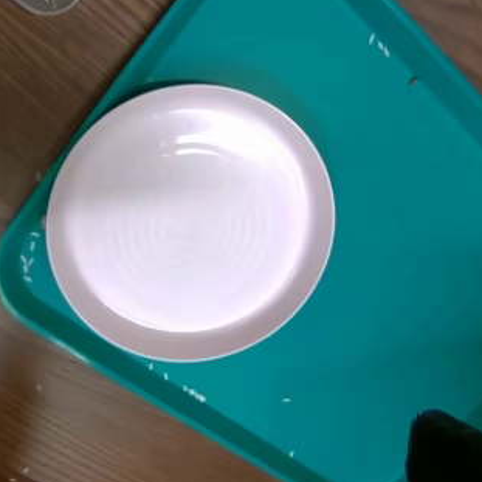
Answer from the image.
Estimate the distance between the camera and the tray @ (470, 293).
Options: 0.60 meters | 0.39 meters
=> 0.39 meters
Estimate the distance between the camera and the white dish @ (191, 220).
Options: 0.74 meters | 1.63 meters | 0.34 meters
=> 0.34 meters
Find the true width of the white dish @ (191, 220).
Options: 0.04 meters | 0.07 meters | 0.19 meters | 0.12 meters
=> 0.19 meters
